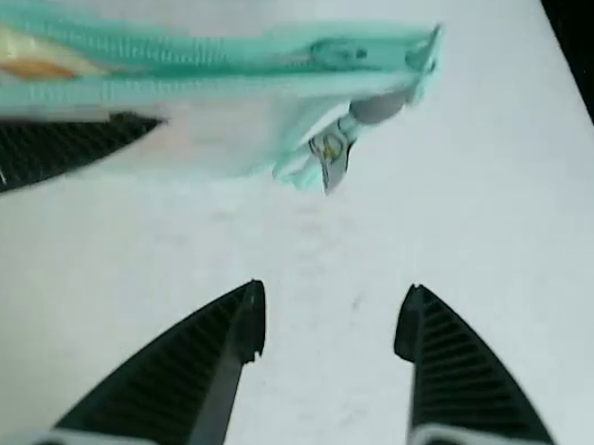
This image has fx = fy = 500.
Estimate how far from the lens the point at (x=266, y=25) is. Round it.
0.33 meters
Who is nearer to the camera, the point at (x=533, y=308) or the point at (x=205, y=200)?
the point at (x=205, y=200)
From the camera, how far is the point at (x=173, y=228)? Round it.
0.31 meters
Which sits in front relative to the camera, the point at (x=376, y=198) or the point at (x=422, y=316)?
the point at (x=422, y=316)
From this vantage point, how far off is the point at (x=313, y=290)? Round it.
0.34 meters
